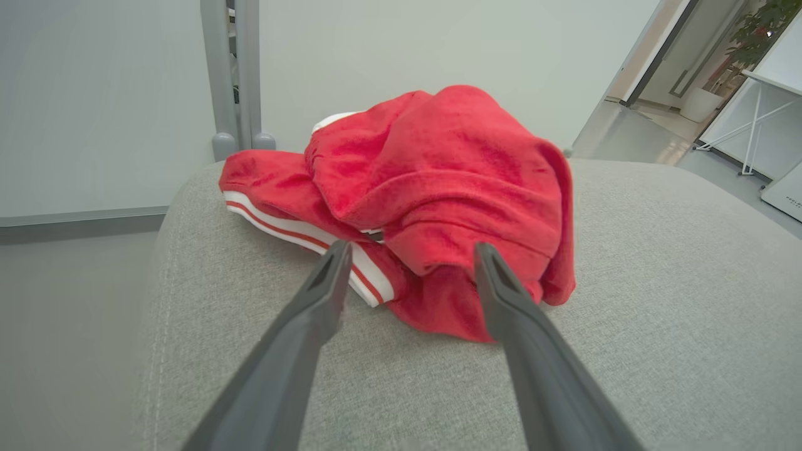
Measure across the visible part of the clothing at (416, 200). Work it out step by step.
True size ≈ 12.6 cm
Opposite edges: (355, 290), (489, 94)
Size in pixels = √((489 - 355)² + (290 - 94)²) = 237 px
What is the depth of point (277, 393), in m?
0.061
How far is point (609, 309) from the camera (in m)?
0.237
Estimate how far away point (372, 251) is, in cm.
17.6
